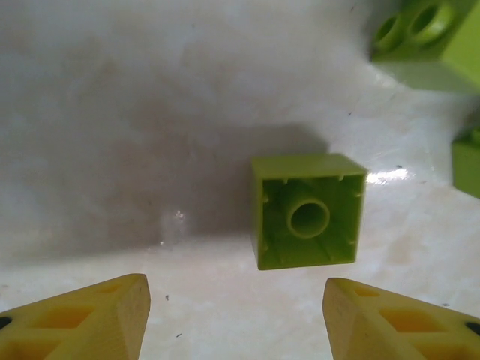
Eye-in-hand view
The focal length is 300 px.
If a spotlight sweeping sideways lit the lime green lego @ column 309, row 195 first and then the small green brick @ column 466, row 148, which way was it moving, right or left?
right
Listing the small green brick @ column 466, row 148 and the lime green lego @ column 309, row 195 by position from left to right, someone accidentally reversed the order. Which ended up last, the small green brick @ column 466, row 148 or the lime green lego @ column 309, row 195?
the lime green lego
